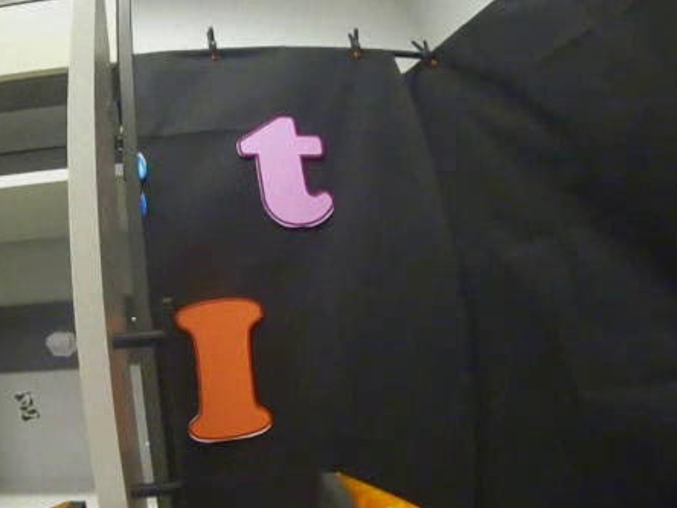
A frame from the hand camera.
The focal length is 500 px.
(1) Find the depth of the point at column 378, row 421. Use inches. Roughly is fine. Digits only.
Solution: 40
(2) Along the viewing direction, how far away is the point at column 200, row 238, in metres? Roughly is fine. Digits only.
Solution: 1.02
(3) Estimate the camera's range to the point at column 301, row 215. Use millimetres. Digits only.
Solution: 1081
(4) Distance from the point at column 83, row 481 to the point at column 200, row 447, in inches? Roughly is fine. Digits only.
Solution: 12
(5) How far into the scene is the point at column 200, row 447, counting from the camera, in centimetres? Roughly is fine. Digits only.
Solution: 92
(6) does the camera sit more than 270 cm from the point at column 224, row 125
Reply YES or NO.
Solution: NO
